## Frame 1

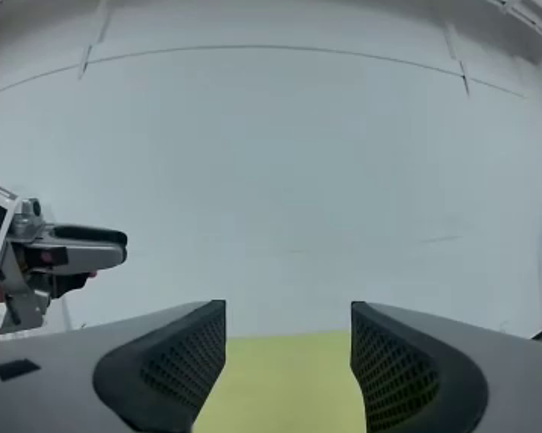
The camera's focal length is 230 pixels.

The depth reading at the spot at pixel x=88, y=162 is 97.8 centimeters.
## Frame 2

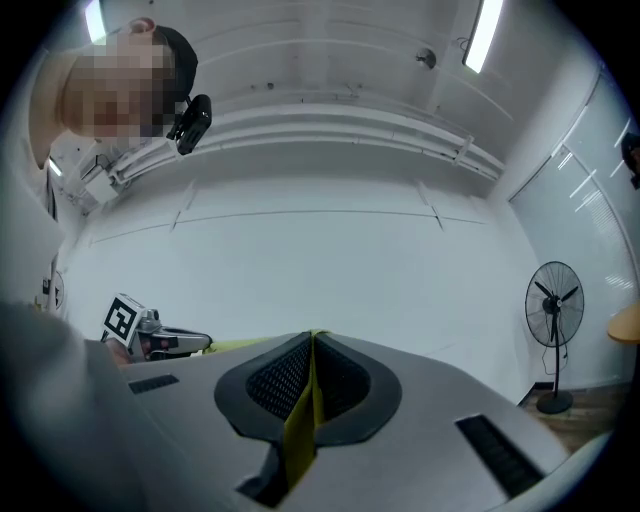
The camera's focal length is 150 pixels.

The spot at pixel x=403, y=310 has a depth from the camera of 82.3 centimeters.
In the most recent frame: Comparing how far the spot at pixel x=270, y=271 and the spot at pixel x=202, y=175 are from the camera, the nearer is the spot at pixel x=270, y=271.
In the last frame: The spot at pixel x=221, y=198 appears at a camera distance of 121.4 centimeters.
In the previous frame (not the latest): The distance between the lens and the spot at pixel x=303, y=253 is 102.4 centimeters.
